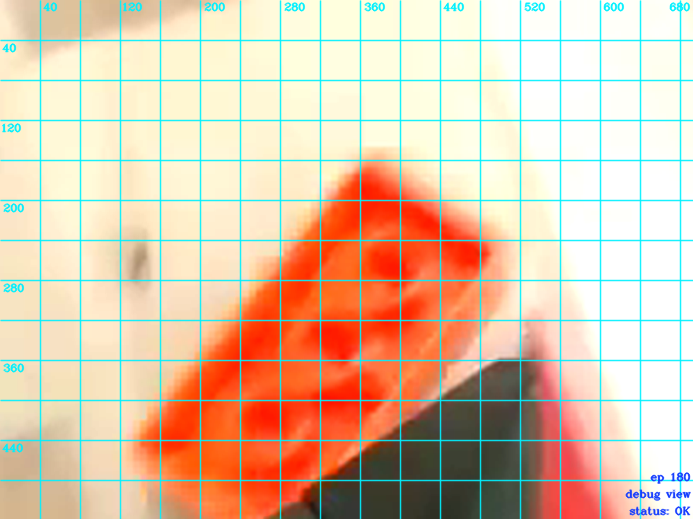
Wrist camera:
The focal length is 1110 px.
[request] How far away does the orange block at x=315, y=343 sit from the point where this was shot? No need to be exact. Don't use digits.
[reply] Twenty centimetres.
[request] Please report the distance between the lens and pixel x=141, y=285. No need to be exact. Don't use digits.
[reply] Twenty-three centimetres.
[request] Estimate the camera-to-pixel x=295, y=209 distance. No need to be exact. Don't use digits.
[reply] Twenty-three centimetres.
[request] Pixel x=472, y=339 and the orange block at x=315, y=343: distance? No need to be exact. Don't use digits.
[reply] Three centimetres.
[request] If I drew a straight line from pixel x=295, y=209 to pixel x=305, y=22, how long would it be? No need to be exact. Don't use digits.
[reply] Four centimetres.
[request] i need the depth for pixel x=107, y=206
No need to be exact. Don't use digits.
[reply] Twenty-four centimetres.
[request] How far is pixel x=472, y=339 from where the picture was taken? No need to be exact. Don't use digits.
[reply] Twenty-one centimetres.
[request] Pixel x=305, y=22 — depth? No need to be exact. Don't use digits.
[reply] Twenty-four centimetres.
